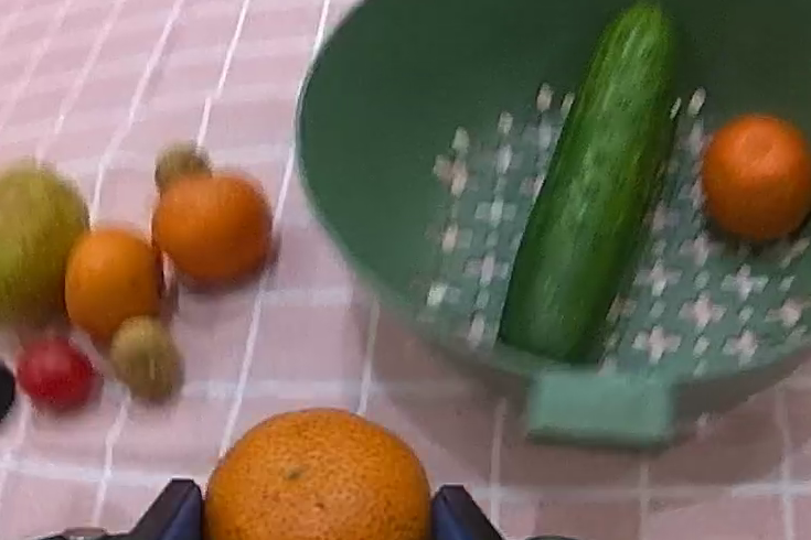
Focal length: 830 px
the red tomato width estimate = 3.2 cm.
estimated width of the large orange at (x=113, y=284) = 3.8 cm.
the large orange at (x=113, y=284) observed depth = 30.1 cm.
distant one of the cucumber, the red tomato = The red tomato.
